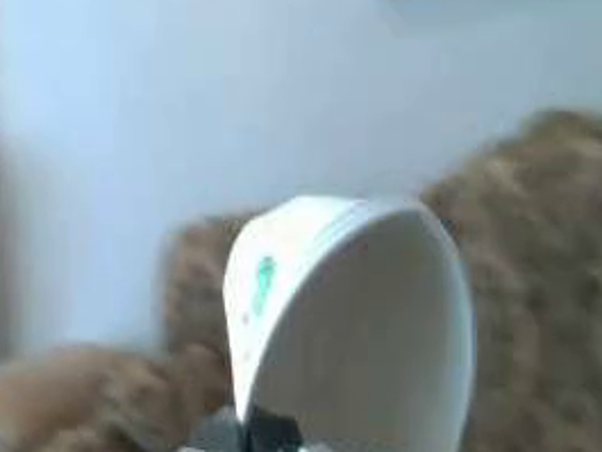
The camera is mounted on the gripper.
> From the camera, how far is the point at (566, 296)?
173.5 cm.
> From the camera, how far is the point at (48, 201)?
233.1 cm.
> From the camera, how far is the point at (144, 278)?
227.5 cm.
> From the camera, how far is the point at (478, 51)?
206.7 cm.
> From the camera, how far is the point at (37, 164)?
233.5 cm.
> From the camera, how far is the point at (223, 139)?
221.0 cm.
